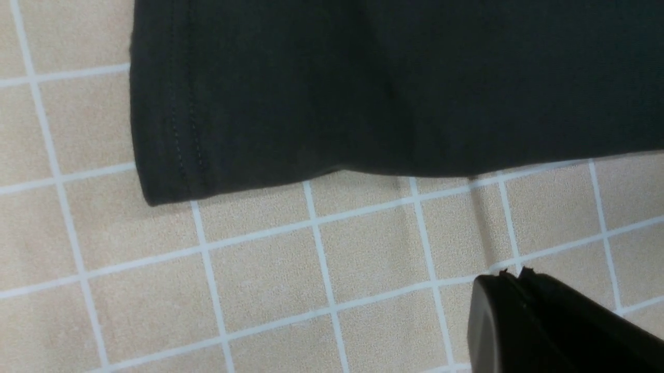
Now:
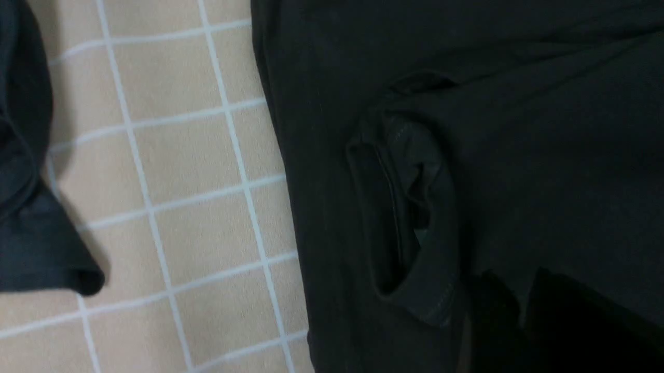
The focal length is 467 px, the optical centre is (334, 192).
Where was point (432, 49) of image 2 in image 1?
out of view
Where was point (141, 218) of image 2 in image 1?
out of view
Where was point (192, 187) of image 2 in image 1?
out of view
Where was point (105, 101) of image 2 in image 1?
out of view
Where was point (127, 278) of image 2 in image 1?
out of view
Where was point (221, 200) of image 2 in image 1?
out of view
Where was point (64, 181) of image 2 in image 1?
out of view
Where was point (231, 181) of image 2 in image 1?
out of view
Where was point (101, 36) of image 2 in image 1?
out of view
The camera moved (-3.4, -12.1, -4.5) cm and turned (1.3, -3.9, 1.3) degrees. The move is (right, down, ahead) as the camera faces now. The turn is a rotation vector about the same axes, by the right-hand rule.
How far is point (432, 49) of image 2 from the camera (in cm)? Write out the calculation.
In image 1: out of view, so can't triangulate
Depth by eye ~ 24.7 cm
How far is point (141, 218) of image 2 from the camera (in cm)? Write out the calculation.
In image 1: out of view, so can't triangulate
Depth by eye ~ 23.2 cm
